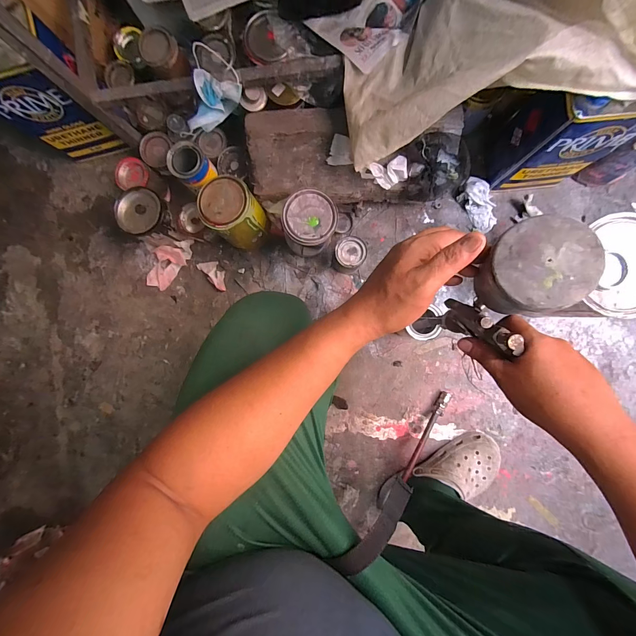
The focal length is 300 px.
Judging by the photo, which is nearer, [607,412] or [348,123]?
[607,412]

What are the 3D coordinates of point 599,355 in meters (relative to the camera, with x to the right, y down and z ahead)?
(0.626, 0.083, 0.671)

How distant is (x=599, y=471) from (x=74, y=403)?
0.964 metres

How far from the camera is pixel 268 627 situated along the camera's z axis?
0.821 ft

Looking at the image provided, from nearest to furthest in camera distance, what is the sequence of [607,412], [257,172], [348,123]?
[607,412], [348,123], [257,172]

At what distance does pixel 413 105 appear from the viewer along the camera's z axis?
1.482 feet

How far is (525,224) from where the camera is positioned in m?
0.253

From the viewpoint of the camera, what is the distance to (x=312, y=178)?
596mm

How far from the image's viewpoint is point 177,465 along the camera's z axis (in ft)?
0.832

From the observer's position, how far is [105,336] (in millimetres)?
721

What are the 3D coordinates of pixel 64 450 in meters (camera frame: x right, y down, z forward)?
(-0.618, 0.322, 0.734)

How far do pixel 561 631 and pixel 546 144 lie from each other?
25.28 inches

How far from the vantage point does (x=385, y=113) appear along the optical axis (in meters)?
0.474

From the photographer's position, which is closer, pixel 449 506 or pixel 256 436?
pixel 256 436

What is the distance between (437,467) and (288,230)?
56.9cm

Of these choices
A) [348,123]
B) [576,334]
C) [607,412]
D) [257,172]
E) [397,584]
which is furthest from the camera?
[576,334]

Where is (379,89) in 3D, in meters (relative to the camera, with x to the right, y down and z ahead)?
(0.101, -0.374, 0.494)

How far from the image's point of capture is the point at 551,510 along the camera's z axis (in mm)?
680

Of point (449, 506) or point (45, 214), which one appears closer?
point (449, 506)

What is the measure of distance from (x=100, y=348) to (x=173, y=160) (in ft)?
1.548

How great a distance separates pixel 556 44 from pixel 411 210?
335mm

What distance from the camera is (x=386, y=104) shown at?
0.482 meters

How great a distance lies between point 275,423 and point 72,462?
78.0 centimetres
